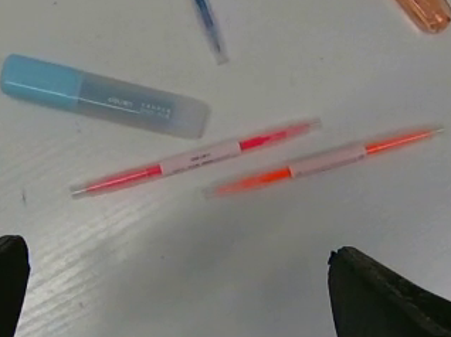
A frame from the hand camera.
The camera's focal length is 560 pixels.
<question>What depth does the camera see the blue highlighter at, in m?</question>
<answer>roughly 0.313 m</answer>
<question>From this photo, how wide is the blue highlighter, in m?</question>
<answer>roughly 0.023 m</answer>
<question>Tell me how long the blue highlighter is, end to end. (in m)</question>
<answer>roughly 0.118 m</answer>
